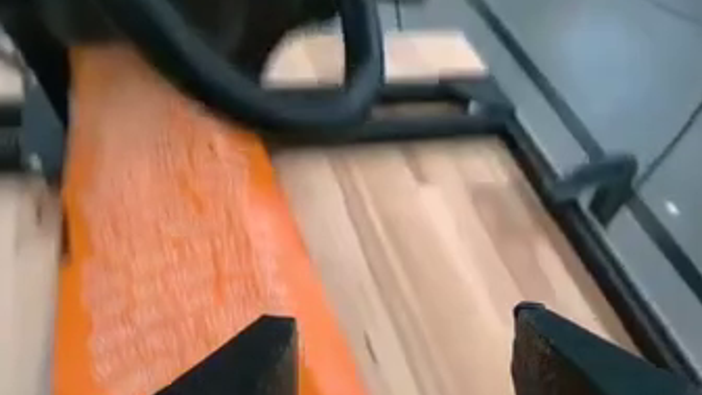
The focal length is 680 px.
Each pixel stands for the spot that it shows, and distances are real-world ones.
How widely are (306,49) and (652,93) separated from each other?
2.14 meters

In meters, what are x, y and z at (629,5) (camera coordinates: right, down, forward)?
(1.221, -0.838, 2.957)

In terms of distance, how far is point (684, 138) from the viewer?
2302 millimetres

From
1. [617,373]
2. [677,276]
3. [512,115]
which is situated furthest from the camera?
[677,276]

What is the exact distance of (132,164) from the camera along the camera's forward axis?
18.3 cm

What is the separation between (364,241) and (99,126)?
0.36m

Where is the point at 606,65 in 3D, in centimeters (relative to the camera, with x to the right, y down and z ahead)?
(97.2, -49.8, 256.5)

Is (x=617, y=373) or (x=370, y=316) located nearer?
(x=617, y=373)

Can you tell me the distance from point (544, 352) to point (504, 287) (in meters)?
0.45

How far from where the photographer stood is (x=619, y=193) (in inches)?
24.32

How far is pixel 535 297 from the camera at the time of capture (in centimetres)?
52.4

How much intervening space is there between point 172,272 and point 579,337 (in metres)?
0.11

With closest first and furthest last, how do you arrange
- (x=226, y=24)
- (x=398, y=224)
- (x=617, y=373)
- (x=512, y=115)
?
(x=617, y=373) → (x=226, y=24) → (x=398, y=224) → (x=512, y=115)

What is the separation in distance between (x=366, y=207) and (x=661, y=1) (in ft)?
9.77

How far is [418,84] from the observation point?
676 millimetres

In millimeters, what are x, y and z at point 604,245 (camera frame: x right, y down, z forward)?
(211, 40, 558)

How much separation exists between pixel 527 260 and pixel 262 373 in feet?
1.64

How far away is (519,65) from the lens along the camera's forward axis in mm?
2460

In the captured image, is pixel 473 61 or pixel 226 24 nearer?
pixel 226 24

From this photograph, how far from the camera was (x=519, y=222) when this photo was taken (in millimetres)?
581

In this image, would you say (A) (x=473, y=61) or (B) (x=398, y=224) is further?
(A) (x=473, y=61)

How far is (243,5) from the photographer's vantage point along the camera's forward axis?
167 millimetres

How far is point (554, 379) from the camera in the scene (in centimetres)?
8.8
